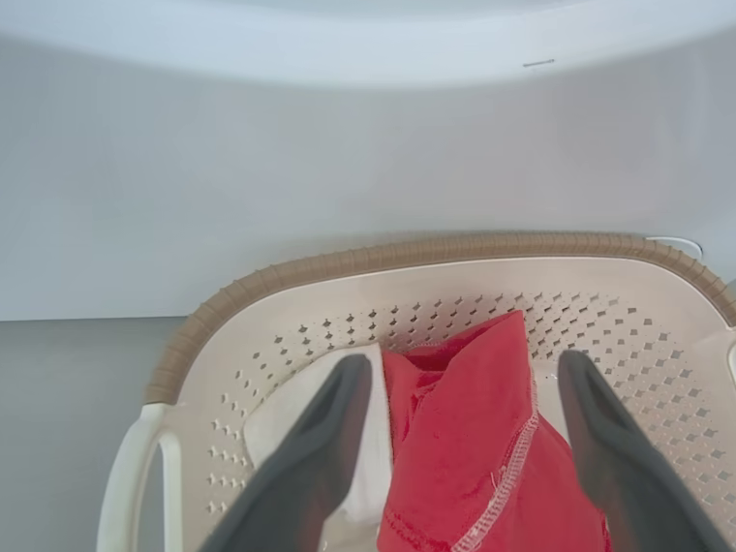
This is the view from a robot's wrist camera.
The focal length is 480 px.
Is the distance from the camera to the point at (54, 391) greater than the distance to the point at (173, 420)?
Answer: yes
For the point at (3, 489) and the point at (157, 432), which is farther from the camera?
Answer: point at (3, 489)
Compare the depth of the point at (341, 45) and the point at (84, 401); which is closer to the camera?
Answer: point at (341, 45)
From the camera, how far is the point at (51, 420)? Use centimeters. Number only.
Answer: 32.8
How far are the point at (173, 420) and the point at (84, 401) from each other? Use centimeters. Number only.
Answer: 15.0
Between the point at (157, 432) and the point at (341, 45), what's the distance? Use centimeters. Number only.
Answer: 16.5
